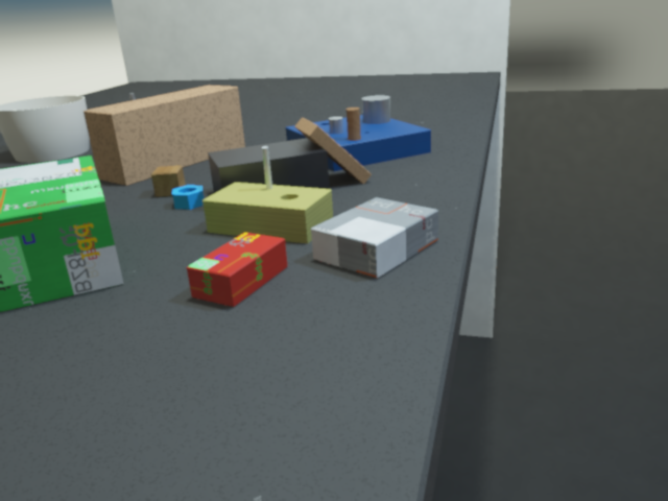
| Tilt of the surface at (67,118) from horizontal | 87° |
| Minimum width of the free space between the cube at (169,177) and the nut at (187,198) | 1.6 centimeters |
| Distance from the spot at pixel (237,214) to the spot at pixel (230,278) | 11.3 centimeters |
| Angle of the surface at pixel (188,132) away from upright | 0° |
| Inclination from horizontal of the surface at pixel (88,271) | 90° |
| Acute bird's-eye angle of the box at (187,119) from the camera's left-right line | 53° |
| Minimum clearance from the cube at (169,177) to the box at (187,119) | 4.6 centimeters |
